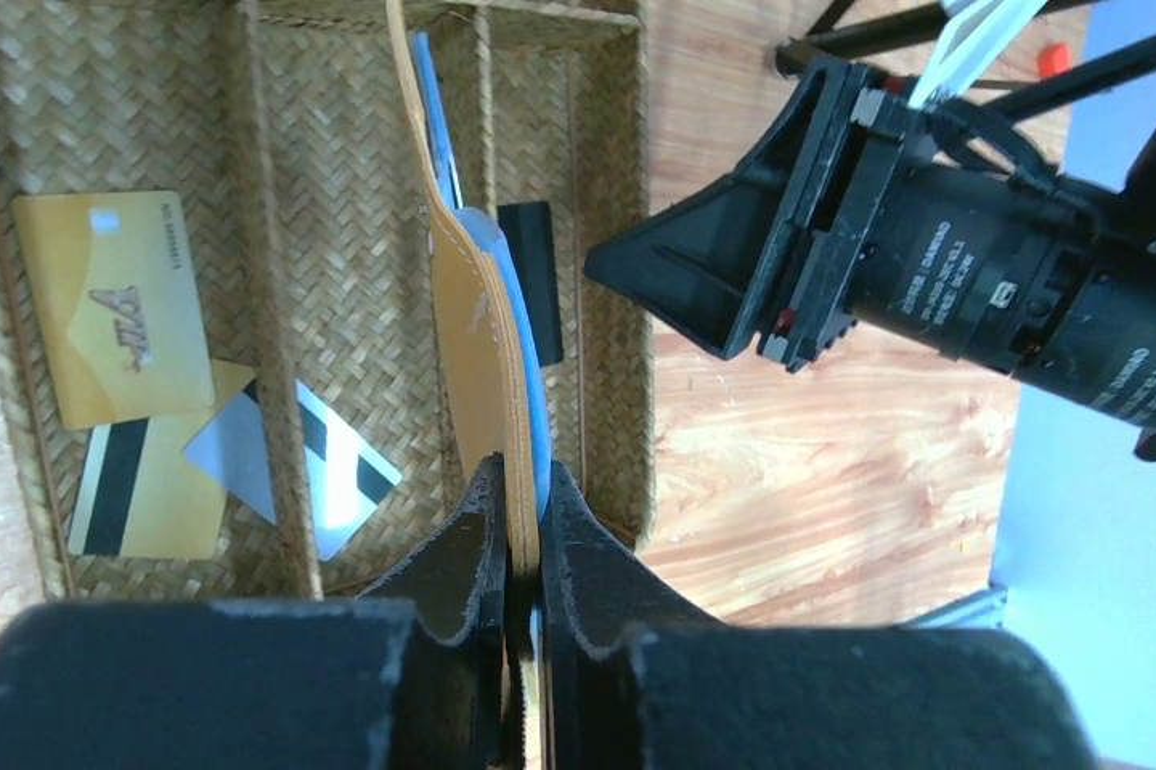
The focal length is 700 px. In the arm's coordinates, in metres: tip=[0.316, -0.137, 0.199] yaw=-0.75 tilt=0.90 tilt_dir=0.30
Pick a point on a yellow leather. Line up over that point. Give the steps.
Yellow leather: at (476, 320)
Spot straight below the gripper: (304, 378)
Error right in the image ≈ -0.017 m (measured in the arm's xy plane; from this camera angle, the point appears right of the landing spot)
Error up in the image ≈ 0.033 m
Image right, in the arm's axes = (cos(yaw), sin(yaw)) = (cos(-0.75), sin(-0.75)) = (0.732, -0.682)
Image up, in the arm's axes = (-sin(yaw), cos(yaw)) = (0.682, 0.732)
Move = error right × image right + error up × image up = -0.017 × (0.732, -0.682) + 0.033 × (0.682, 0.732) = (0.010, 0.036) m
New position = tip + move = (0.316, -0.137) + (0.010, 0.036) = (0.326, -0.101) m
Distance to move = √(0.010² + 0.036²) = 0.037 m
Already lined up (within 0.02 m)? 0.037 ≥ 0.02, so no
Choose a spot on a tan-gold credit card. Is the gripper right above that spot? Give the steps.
Tan-gold credit card: at (106, 241)
Spot straight below the gripper: (304, 378)
Error right in the image ≈ -0.072 m
Error up in the image ≈ 0.056 m
Image right, in the arm's axes = (cos(yaw), sin(yaw)) = (cos(-0.75), sin(-0.75)) = (0.732, -0.682)
Image up, in the arm's axes = (-sin(yaw), cos(yaw)) = (0.682, 0.732)
Move = error right × image right + error up × image up = -0.072 × (0.732, -0.682) + 0.056 × (0.682, 0.732) = (-0.015, 0.090) m
New position = tip + move = (0.316, -0.137) + (-0.015, 0.090) = (0.301, -0.047) m
Distance to move = √((-0.015)² + 0.090²) = 0.091 m
Lined up (within 0.02 m)? 0.091 ≥ 0.02, so no
